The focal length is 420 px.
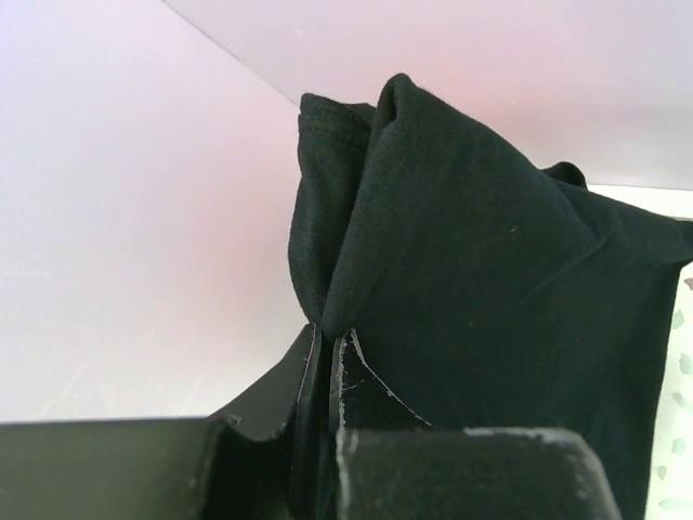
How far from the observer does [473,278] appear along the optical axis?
16.6 centimetres

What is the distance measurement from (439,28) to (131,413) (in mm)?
398

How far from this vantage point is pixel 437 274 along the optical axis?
0.158 metres

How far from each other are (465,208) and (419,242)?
2.2 cm

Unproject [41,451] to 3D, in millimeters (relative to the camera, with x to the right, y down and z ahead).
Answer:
(-24, 14, 32)

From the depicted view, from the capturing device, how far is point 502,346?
18.3cm

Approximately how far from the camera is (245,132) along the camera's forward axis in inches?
15.79

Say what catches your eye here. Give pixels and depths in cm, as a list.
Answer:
- black t-shirt (476, 271): 16.6 cm

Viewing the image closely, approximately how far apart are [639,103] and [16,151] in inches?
15.69

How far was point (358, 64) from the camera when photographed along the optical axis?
1.015 feet

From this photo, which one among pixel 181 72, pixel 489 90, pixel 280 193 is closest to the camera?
pixel 489 90

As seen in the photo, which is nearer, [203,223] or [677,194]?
[677,194]

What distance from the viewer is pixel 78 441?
32 millimetres

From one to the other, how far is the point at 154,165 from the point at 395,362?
0.292 metres

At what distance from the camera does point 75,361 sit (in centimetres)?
34.2

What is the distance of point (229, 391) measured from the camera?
0.451 m

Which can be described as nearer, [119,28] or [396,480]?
[396,480]

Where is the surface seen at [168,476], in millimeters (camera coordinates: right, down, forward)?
(-14, 16, 31)
